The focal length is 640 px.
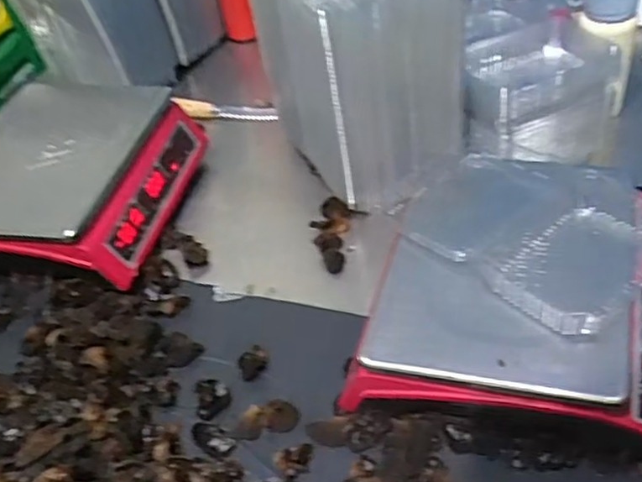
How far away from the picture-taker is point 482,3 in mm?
964

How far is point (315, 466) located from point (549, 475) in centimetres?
21.4

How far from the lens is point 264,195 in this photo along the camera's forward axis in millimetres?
914

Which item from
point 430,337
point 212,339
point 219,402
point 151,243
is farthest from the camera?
point 151,243

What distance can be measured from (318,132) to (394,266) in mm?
336

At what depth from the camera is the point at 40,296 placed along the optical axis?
2.685 feet

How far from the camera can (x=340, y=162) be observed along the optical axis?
839 millimetres

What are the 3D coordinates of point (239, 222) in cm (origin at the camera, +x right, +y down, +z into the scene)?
(-10.4, -1.7, 87.8)

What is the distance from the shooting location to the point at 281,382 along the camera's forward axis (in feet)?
2.20

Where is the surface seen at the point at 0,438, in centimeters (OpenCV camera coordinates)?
(-32.1, 20.2, 65.2)

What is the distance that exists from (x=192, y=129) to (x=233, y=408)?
47.8cm

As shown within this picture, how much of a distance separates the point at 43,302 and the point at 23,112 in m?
0.41

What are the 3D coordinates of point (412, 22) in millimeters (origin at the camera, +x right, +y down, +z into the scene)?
(98, -220, 717)

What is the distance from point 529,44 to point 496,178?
0.27 m

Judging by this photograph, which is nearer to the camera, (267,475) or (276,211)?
(267,475)

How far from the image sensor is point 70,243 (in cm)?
74.7

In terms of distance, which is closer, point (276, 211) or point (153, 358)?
point (153, 358)

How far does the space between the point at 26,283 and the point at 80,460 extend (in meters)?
0.32

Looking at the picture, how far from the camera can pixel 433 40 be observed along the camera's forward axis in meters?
0.73

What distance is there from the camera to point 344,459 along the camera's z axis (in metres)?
0.58

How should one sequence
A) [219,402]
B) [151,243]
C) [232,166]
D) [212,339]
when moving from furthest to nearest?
[232,166] → [151,243] → [212,339] → [219,402]

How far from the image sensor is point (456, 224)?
630 mm
